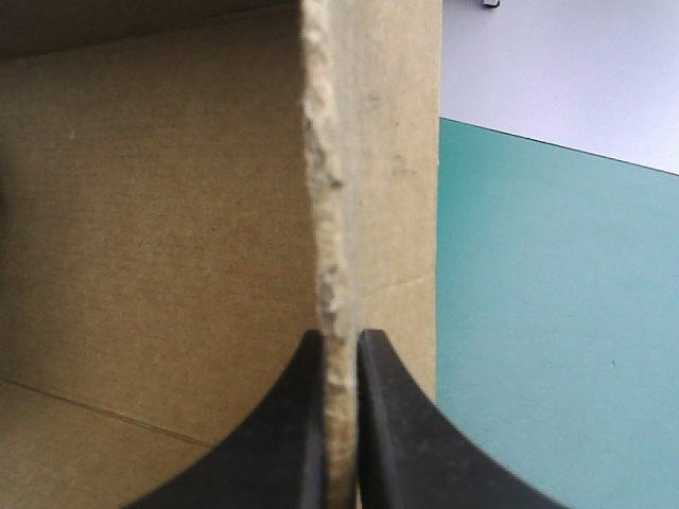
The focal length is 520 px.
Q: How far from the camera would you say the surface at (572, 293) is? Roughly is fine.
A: About 18in
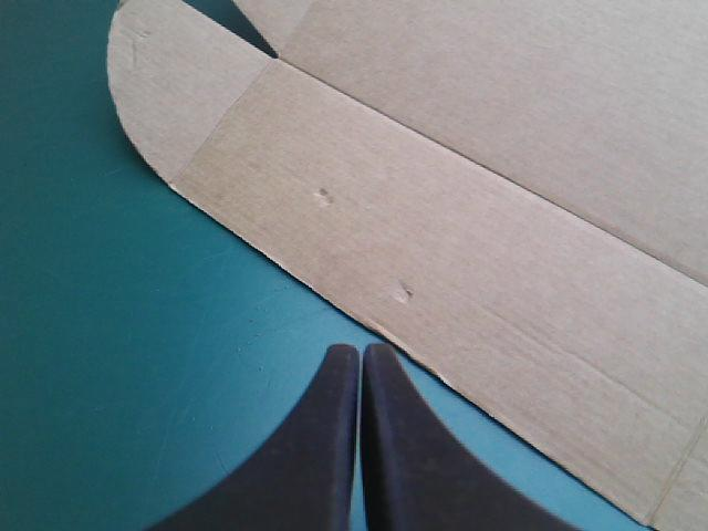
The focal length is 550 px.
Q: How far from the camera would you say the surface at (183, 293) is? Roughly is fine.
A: About 11in
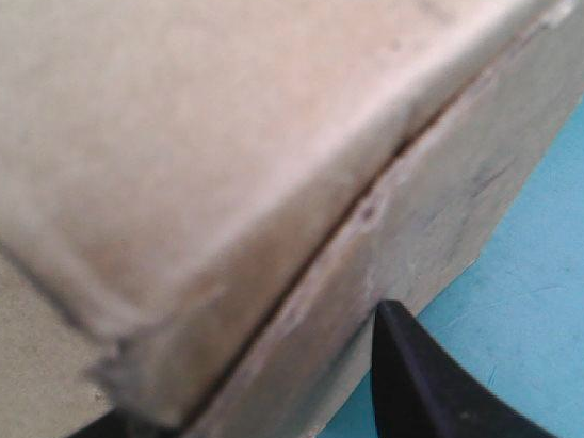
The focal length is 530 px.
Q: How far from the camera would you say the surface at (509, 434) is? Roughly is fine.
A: About 3in
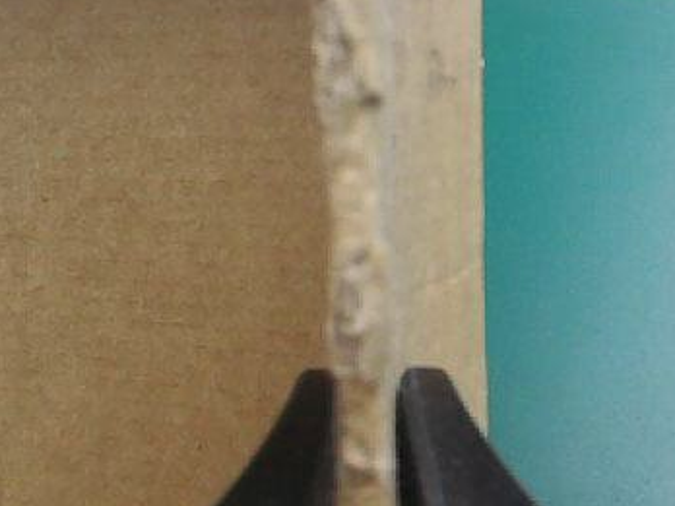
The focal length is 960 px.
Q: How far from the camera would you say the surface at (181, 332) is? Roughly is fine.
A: About 8in
